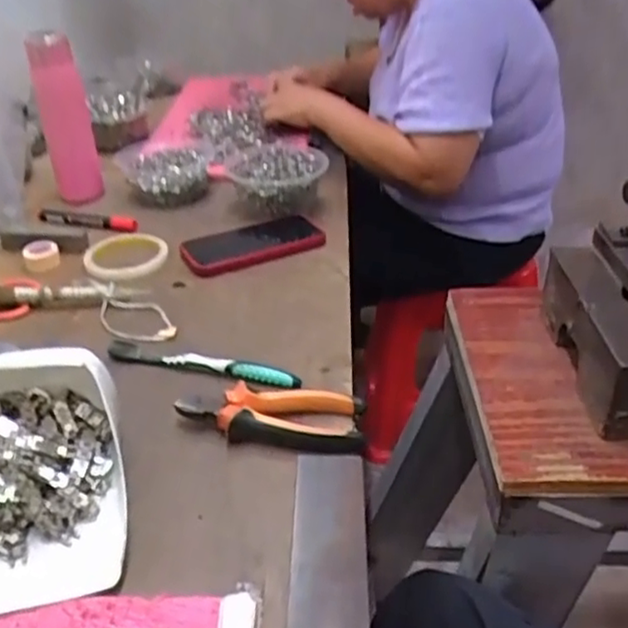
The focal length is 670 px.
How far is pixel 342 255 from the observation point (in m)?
0.79

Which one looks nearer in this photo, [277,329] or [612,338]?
[612,338]

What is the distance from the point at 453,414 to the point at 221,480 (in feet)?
1.47

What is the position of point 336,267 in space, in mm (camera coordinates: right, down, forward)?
(25, -54, 767)

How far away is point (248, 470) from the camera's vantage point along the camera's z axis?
20.16 inches

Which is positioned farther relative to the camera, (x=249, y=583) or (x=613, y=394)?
(x=613, y=394)

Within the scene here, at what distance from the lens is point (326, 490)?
485mm

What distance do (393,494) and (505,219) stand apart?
1.726 feet

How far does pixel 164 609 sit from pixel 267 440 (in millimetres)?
154

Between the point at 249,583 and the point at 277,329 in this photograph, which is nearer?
the point at 249,583

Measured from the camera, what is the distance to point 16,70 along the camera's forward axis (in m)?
0.85

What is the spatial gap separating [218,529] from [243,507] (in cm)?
2.5

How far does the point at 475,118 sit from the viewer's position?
1152 mm

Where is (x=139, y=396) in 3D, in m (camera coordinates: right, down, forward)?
(-0.159, 0.075, 0.604)

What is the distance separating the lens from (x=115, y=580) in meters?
0.42

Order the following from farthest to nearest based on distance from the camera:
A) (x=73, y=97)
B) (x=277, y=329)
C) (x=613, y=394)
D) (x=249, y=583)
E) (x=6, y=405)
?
(x=73, y=97)
(x=277, y=329)
(x=613, y=394)
(x=6, y=405)
(x=249, y=583)

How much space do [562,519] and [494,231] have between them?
2.374ft

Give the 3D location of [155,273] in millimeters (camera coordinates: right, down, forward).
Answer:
(-181, -46, 762)

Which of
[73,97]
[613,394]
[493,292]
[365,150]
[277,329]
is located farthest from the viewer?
[365,150]

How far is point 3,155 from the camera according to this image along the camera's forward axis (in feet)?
2.85

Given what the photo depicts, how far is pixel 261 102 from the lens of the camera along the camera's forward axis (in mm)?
1213

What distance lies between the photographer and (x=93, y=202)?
0.98 m

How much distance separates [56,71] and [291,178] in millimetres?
338
